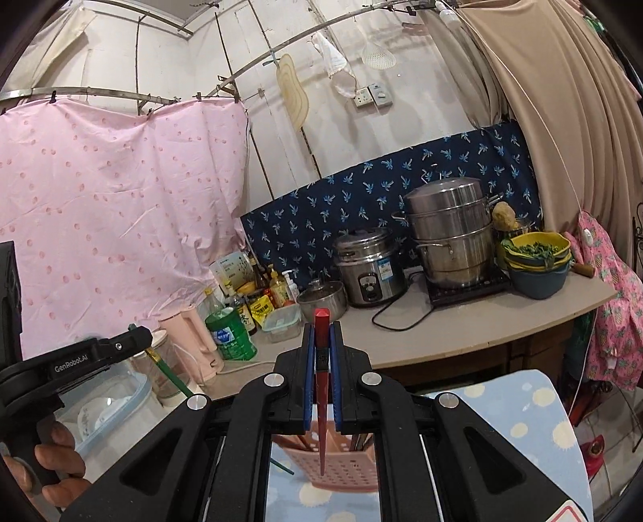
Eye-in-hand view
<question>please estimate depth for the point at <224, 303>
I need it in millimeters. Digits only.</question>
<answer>1065</answer>
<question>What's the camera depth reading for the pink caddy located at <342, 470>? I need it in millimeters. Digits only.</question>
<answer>273</answer>
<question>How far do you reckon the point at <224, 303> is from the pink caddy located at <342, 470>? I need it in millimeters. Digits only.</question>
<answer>935</answer>
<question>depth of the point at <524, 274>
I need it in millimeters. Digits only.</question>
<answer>522</answer>
